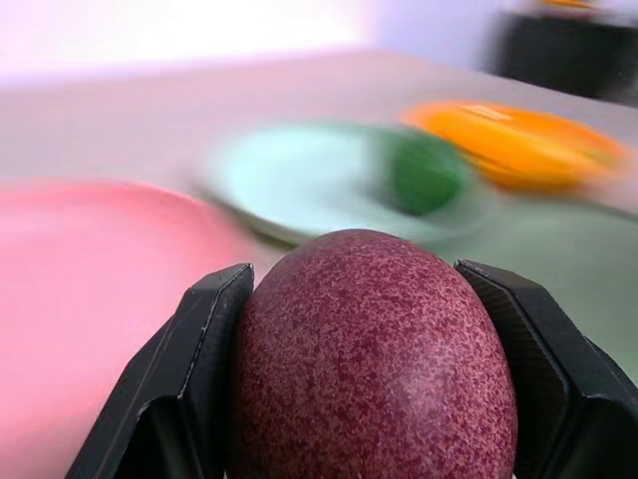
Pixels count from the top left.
Prompt: What's the as-the-crow-flies distance from the surface at (x=466, y=385) to the surface at (x=408, y=360)? I need it in m.
Response: About 0.011 m

Prompt: Give the depth of the surface at (x=569, y=337) relative to the camera. I need it in m.
Response: About 0.064 m

Prompt: Report the point-to-point distance between the surface at (x=569, y=337) and the surface at (x=197, y=381). I need it in m.
Response: About 0.061 m

Prompt: From the camera's point of view, is the surface at (x=193, y=378) more than 0.025 m away?
Response: Yes

Prompt: Next, the distance between the surface at (x=317, y=365) and the surface at (x=193, y=378). I need it in m.
Response: About 0.019 m

